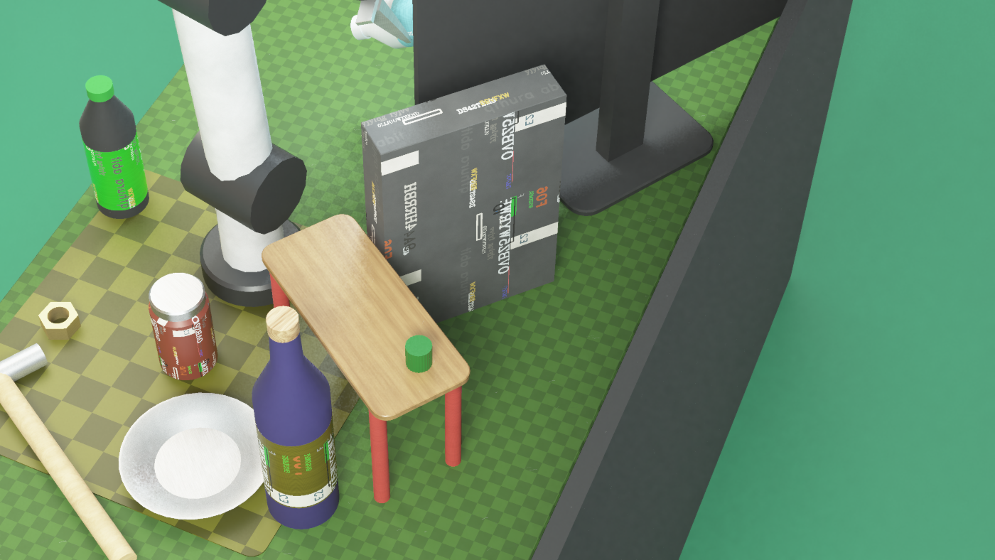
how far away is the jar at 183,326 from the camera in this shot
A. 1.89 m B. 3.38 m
A
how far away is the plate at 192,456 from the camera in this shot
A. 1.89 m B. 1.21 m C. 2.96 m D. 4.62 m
A
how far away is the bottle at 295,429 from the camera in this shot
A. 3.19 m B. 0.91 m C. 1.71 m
C
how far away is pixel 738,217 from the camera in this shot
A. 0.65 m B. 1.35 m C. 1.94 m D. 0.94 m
C
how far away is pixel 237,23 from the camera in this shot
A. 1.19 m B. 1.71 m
B
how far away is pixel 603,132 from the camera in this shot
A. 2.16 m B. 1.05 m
A
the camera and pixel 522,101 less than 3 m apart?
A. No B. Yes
B
